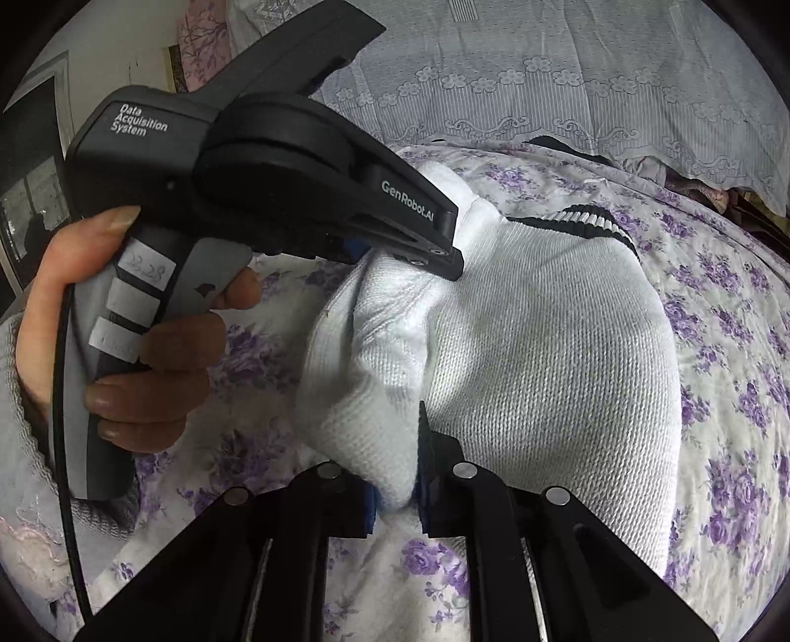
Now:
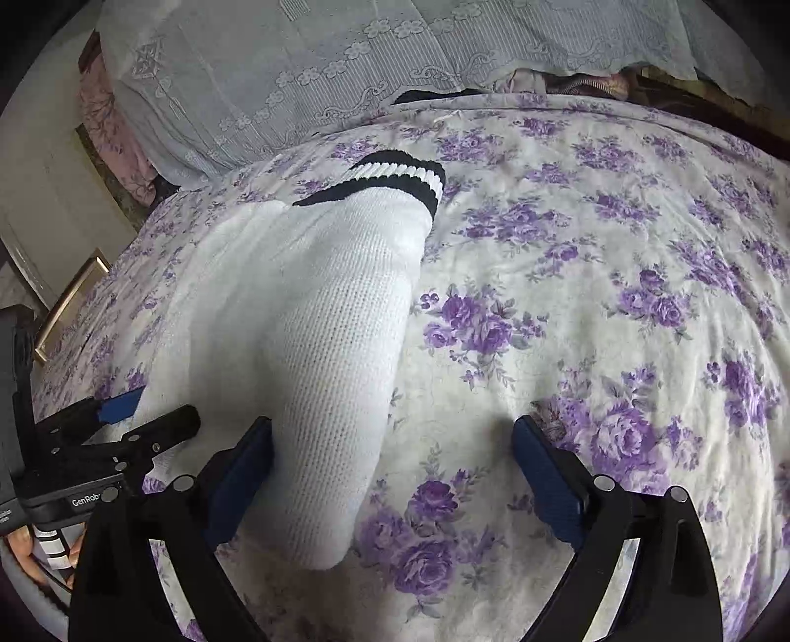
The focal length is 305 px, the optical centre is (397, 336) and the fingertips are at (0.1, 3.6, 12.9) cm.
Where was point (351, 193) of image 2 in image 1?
[595, 236]
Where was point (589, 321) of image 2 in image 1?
[727, 413]
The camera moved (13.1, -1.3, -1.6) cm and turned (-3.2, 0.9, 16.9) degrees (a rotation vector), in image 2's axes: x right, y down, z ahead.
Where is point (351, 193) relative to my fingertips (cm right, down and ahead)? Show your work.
Match in image 1: (595, 236)
Lens distortion: too large to triangulate
Depth: about 17.5 cm
Right of the camera: about -2.9 cm
Down from the camera: about -9.0 cm
Offset = (right, down, depth) - fingertips = (-2.9, -9.0, 17.5) - (0.1, 3.6, 12.9) = (-3.0, -12.6, 4.6) cm
Between the fingers? no
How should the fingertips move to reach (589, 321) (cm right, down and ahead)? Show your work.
Match in image 1: (727, 413)
Lens distortion: too large to triangulate
Depth: about 12.1 cm
Right of the camera: about 8.9 cm
Down from the camera: about -0.7 cm
Offset = (right, down, depth) - fingertips = (8.9, -0.7, 12.1) - (0.1, 3.6, 12.9) = (8.8, -4.3, -0.8) cm
Between the fingers? no
